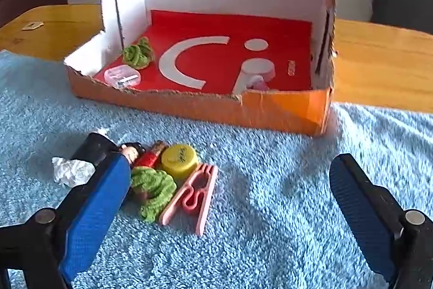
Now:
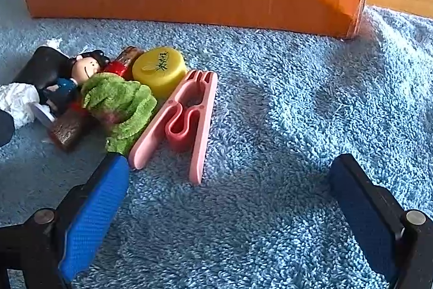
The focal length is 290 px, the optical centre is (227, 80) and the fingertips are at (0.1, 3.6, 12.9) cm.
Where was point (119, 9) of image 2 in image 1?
[149, 106]
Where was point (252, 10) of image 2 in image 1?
[245, 117]
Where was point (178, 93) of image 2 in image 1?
[191, 179]
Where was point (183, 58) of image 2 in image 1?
[196, 151]
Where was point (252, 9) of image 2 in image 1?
[245, 117]
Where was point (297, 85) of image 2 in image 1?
[272, 174]
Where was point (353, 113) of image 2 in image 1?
[306, 195]
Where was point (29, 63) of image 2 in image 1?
[84, 145]
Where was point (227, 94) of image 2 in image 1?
[224, 178]
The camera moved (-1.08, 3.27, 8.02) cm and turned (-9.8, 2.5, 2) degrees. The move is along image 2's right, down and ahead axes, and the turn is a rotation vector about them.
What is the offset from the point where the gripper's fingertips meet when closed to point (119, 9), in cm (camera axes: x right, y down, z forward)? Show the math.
Same point in image 1: (149, 106)
Lens distortion: too large to triangulate
Depth: about 19.6 cm
Right of the camera: about -7.9 cm
Down from the camera: about -5.1 cm
From the fingertips = (right, down, depth) - fingertips = (-7.9, -5.1, 19.6) - (0.1, 3.6, 12.9) = (-8.0, -8.7, 6.7) cm
Is that point where the fingertips would close? no
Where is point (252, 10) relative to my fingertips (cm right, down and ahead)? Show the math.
Same point in image 1: (245, 117)
Lens distortion: small
With the camera's turn undone = (245, 117) rotated by (9.8, -2.5, -2) degrees = (233, 67)
Parallax in y = 67 - 10 = 57 px
Pixels from centre = 67 - 80 = -13 px
Depth = (focal length * move down - pixels from centre * move ahead) / parallax = (290 * 3.27 - (-13) * 8.02) / 57 = (948.3 - (-104.26)) / 57 = 1052.56 / 57 = 18.5 cm
Right of the camera = (x - centre x) * depth / focal length = (252 - 227) * 18.5 / 290 = 1.6 cm
Down from the camera = (y - centre y) * depth / focal length = (10 - 80) * 18.5 / 290 = -4.5 cm
From the fingertips = (right, down, depth) - fingertips = (1.6, -4.5, 18.5) - (0.1, 3.6, 12.9) = (1.5, -8.1, 5.6) cm
Is that point where the fingertips would close? no
